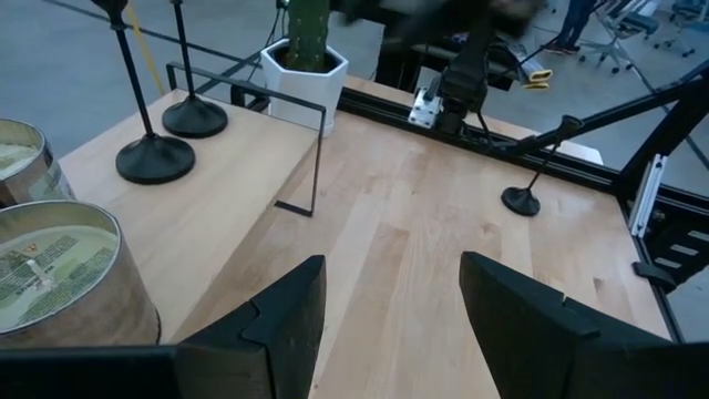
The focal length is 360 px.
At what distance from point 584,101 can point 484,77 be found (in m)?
3.251

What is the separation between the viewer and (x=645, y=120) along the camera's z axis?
3.093m

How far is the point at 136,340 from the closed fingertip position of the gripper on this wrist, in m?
0.170

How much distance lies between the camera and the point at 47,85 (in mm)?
2076

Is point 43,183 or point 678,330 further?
point 678,330

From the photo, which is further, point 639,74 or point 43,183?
point 639,74

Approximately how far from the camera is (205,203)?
1.049ft

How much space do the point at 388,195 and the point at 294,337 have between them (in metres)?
0.532

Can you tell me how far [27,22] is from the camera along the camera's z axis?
258.5cm

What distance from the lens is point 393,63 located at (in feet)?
3.378

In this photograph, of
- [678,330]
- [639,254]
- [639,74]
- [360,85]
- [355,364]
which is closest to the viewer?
[355,364]

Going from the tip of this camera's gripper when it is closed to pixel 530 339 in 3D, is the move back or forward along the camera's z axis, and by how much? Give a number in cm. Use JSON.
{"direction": "back", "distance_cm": 3.9}

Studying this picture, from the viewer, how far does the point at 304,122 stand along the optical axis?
63.4cm

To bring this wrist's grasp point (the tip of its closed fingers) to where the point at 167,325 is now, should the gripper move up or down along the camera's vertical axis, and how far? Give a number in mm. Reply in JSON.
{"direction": "down", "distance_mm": 62}

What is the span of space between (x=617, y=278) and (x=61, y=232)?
0.671m

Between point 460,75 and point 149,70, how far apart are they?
2.383 meters

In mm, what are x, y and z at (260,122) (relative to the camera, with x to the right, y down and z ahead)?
(-115, -96, 425)

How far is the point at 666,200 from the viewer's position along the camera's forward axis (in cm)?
70.2

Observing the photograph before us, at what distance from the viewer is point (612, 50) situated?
4.396 m

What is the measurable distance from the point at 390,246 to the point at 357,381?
0.196 metres

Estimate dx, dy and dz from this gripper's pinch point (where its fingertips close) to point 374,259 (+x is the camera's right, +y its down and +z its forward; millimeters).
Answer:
(14, 59, 384)

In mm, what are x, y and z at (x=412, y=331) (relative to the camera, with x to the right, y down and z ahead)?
(65, 152, 423)

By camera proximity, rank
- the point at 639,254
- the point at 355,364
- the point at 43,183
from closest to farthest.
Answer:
the point at 43,183 → the point at 355,364 → the point at 639,254

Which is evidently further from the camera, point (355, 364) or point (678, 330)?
point (678, 330)

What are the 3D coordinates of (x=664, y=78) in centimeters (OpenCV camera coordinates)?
(353.7, -144.5, 408.9)

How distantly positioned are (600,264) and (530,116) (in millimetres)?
2552

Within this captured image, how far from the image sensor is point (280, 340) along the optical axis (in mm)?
65
